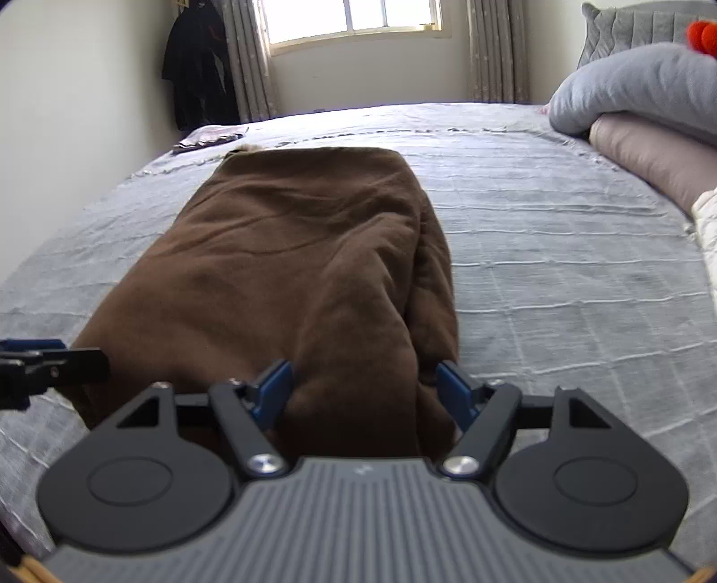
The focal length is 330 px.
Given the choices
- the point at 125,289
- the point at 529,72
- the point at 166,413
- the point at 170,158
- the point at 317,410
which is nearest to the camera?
the point at 166,413

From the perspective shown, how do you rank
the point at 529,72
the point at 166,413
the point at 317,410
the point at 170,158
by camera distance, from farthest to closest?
1. the point at 529,72
2. the point at 170,158
3. the point at 317,410
4. the point at 166,413

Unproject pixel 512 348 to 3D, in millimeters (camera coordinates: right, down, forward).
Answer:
(118, 45, 239)

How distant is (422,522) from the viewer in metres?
0.043

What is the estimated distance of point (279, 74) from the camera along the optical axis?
214.0cm

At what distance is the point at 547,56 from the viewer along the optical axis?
1626mm

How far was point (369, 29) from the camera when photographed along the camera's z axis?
1.995 m

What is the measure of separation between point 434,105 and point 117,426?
160.5 centimetres

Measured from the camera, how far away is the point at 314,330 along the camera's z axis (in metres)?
0.161

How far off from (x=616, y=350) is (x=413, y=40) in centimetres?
263.7

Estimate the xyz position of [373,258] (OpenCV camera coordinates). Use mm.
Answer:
(6, -18, 188)

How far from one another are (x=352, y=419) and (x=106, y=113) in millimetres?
2203

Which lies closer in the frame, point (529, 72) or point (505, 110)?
point (505, 110)

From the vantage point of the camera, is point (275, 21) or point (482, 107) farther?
point (275, 21)

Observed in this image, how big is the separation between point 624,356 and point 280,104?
8.927ft

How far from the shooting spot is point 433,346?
176 mm

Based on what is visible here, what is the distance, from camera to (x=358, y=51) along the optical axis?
2.058 m

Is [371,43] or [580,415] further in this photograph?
[371,43]

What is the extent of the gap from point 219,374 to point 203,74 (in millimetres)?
2569

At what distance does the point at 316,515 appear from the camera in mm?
44

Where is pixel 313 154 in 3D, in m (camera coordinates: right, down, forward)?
(-0.051, -0.141, 0.323)

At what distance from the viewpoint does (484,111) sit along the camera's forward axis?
1160 mm

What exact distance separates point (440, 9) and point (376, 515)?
285.7cm
